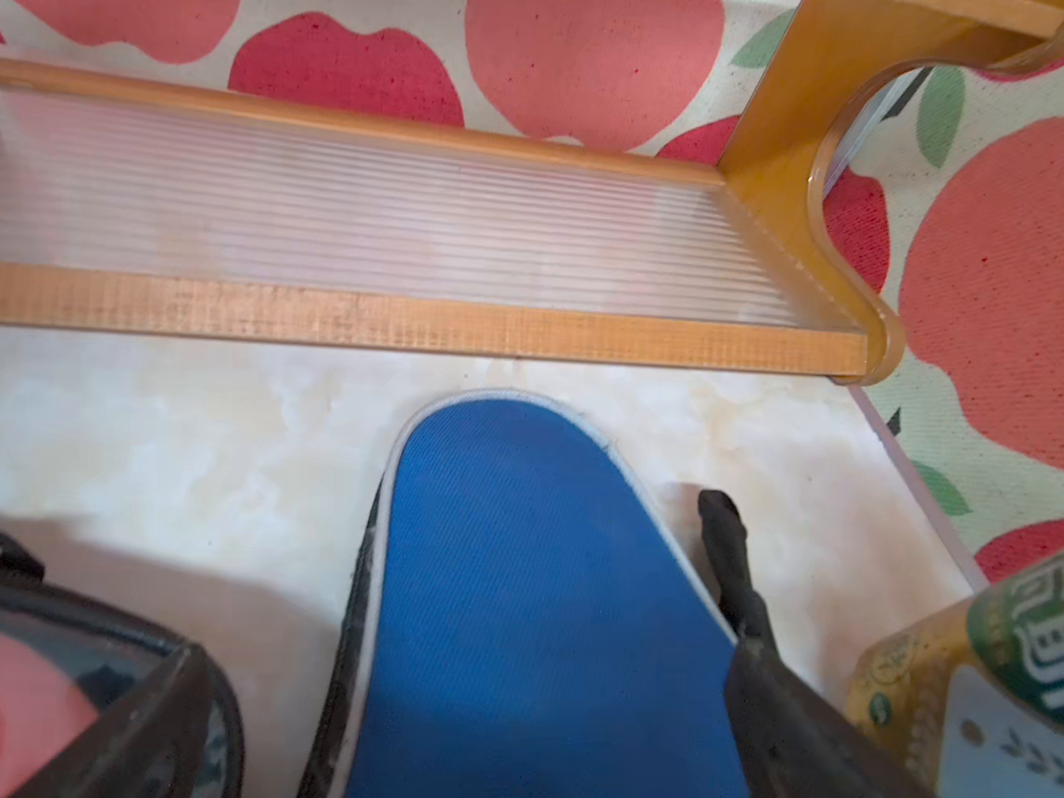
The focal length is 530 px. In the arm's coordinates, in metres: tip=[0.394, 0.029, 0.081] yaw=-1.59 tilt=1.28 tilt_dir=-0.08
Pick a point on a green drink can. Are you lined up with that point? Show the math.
Green drink can: at (1054, 695)
Spot straight below the gripper: (438, 729)
Offset right in the picture ~ 0.129 m
Offset up in the picture ~ 0.004 m
Picture right, in the arm's axes = (cos(yaw), sin(yaw)) = (cos(-1.59), sin(-1.59)) = (-0.019, -1.000)
Picture up, in the arm's axes = (-sin(yaw), cos(yaw)) = (1.000, -0.019)
Move = offset right * picture right + offset up * picture up = 0.129 * (-0.019, -1.000) + 0.004 * (1.000, -0.019) = (0.002, -0.129) m
New position = tip + move = (0.394, 0.029) + (0.002, -0.129) = (0.396, -0.100) m
Distance to move = sqrt(0.002**2 + (-0.129)**2) = 0.129 m
Lined up (within 0.02 m)? 0.129 >= 0.02, so no
